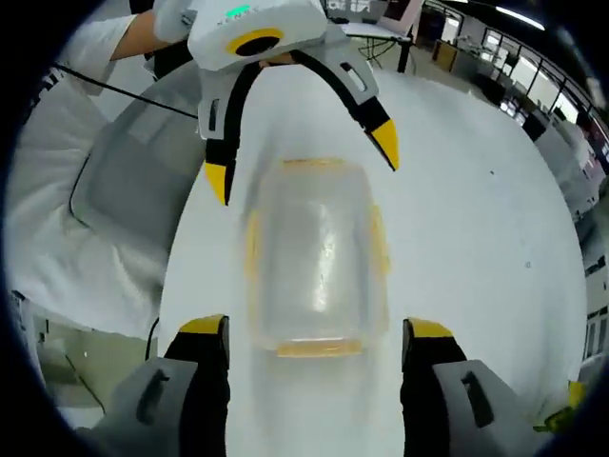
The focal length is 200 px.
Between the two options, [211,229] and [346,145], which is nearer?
[211,229]

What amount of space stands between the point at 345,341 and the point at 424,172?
27.9 centimetres

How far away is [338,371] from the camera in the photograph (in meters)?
0.176

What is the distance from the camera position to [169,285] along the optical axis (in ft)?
0.711

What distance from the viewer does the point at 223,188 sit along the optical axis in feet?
0.524

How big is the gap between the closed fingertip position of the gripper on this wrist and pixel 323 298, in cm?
8.5

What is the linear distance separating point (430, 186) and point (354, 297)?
8.34 inches

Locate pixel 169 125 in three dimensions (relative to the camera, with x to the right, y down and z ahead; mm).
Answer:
(-272, -206, 274)

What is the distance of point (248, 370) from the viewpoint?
17.6 cm

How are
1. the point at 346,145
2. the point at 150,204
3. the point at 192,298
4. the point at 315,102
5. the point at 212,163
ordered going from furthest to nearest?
the point at 315,102
the point at 346,145
the point at 150,204
the point at 192,298
the point at 212,163

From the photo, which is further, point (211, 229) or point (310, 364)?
point (211, 229)

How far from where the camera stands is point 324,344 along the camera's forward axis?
189 mm

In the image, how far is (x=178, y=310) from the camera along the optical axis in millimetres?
203

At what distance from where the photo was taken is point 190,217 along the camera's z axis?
260mm

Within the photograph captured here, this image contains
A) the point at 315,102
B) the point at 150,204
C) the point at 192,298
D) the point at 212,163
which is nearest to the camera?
the point at 212,163

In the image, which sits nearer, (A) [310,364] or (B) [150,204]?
(A) [310,364]

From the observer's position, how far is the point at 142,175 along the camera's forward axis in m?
0.230

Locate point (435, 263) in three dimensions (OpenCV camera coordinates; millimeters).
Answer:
(158, 39, 222)

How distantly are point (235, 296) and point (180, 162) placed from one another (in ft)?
0.935

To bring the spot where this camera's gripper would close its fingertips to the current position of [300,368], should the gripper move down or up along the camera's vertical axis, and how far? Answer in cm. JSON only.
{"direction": "down", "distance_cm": 8.8}

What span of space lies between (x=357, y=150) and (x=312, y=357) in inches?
11.80

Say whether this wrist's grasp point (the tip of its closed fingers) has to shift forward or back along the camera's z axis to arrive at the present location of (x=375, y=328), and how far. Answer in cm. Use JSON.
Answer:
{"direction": "forward", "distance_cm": 6.7}

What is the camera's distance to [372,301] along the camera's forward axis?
0.208 meters

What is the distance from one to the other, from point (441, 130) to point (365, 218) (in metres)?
0.321

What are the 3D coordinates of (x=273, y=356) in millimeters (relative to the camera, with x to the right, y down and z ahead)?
(-41, 132, 184)

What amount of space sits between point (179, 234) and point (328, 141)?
279 millimetres

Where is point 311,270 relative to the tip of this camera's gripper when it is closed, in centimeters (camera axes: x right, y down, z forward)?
(-1.2, -1.2, 9.7)
